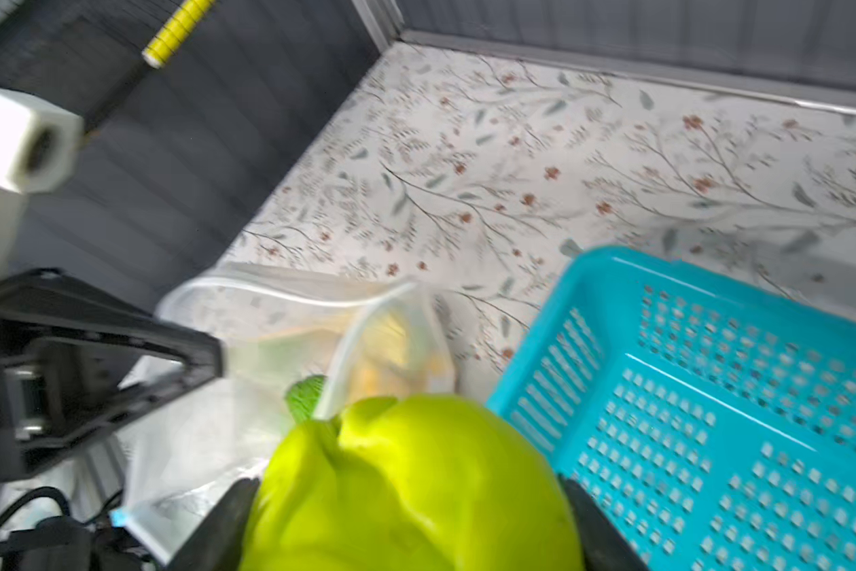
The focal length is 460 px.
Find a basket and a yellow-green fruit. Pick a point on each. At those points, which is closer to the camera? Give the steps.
Basket: at (842, 495), depth ≈ 30.0 cm
Yellow-green fruit: at (412, 548), depth ≈ 7.0 cm
Depths: 7.0 < 30.0
Answer: yellow-green fruit
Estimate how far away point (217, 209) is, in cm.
73.7
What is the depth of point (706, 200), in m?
0.431
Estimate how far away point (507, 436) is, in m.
0.082
